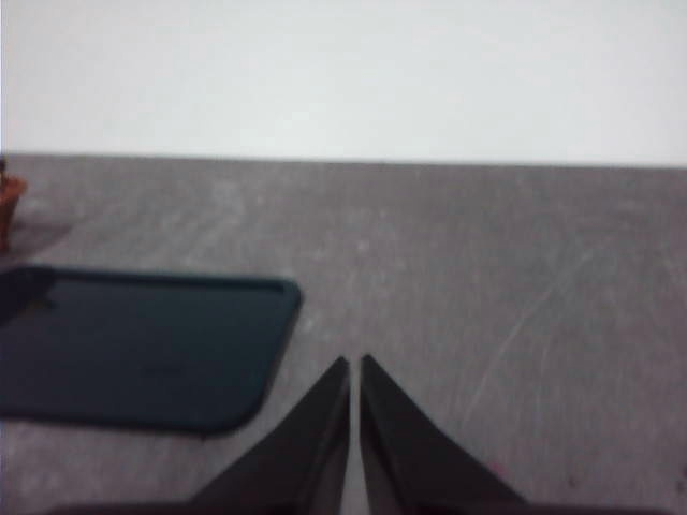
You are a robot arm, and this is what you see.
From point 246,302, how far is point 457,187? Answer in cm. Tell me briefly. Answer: Close to 34.6 cm.
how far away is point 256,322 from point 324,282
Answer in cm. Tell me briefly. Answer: Around 7.8 cm, point to point.
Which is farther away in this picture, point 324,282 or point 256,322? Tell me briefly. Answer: My answer is point 324,282.
